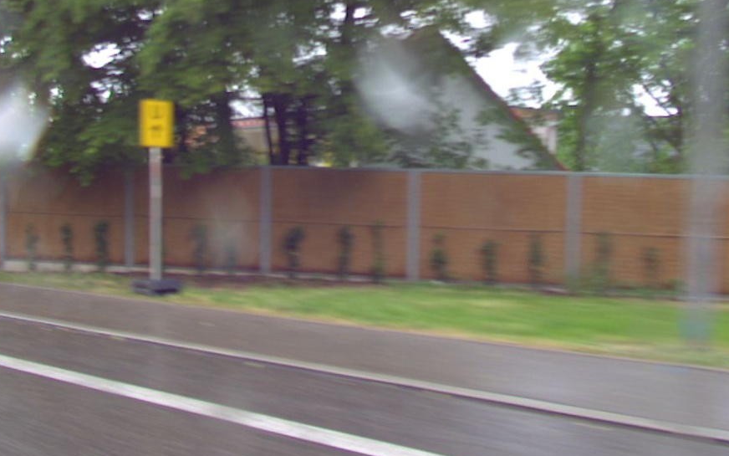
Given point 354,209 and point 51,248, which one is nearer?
point 354,209

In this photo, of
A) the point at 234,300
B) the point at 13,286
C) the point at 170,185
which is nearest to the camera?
the point at 234,300

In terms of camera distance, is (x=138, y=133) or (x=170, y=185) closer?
(x=138, y=133)

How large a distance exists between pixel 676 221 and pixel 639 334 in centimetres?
567

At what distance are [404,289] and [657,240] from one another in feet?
13.8

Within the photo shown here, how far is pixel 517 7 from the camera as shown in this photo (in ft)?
38.0

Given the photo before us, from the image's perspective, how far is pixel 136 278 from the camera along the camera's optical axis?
13.4 m

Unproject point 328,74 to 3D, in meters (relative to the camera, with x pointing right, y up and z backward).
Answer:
(-0.58, 2.31, -12.86)

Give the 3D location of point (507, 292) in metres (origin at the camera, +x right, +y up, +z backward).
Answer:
(2.01, -0.89, -12.07)

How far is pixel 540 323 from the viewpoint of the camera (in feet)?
27.4

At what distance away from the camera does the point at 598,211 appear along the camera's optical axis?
1320cm

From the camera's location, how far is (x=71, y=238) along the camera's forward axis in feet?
48.1

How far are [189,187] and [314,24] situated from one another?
351cm

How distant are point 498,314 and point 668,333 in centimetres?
177

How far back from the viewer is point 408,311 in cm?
920

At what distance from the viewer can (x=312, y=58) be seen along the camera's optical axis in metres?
12.8

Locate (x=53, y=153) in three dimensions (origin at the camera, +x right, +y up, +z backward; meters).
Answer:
(-5.30, 1.22, -13.80)

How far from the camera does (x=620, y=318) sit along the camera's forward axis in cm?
872

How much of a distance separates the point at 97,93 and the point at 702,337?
1148 cm

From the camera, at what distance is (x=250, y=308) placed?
982cm

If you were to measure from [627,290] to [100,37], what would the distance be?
9.36m

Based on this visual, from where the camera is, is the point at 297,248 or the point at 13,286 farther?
the point at 297,248

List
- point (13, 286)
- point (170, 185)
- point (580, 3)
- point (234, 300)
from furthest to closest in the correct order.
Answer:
point (170, 185) → point (580, 3) → point (13, 286) → point (234, 300)
